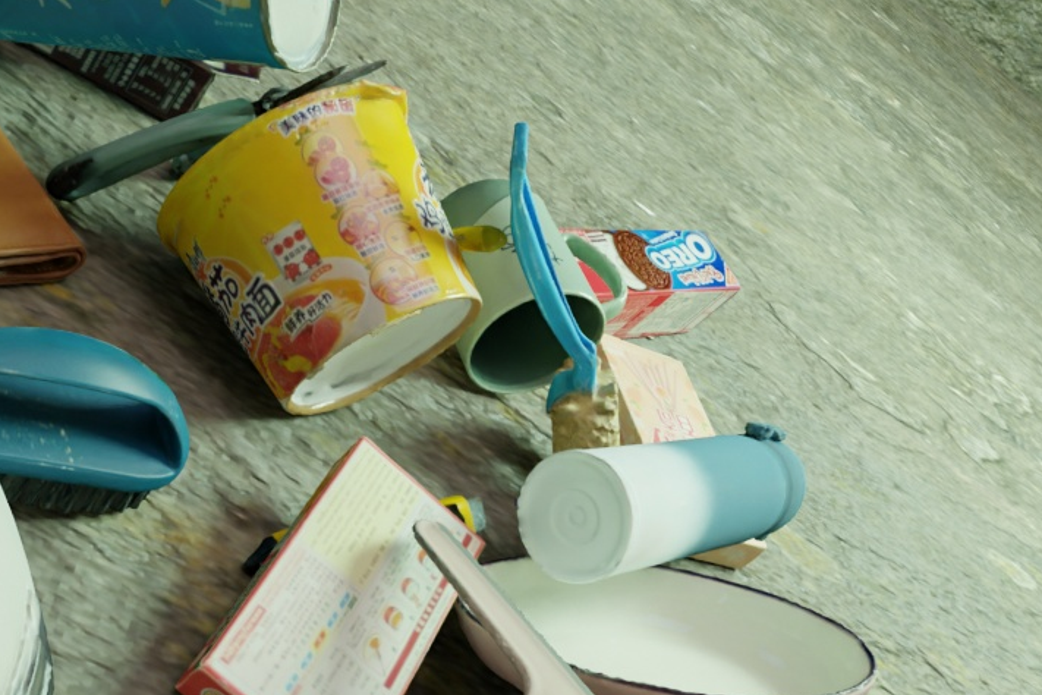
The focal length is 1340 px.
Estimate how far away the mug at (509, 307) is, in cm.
79.0
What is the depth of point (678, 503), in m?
0.677
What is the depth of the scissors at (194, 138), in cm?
64.7
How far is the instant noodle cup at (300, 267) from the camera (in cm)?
65.0
